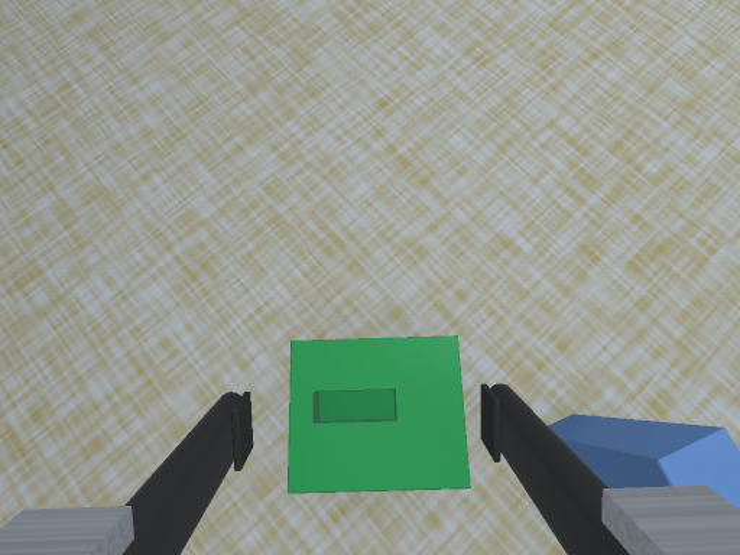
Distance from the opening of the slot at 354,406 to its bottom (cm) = 2.0
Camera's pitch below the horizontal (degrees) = 74
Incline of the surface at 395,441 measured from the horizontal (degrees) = 0
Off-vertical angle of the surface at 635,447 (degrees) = 0
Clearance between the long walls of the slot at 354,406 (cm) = 1.2
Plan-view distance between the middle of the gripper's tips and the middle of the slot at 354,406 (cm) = 0.6
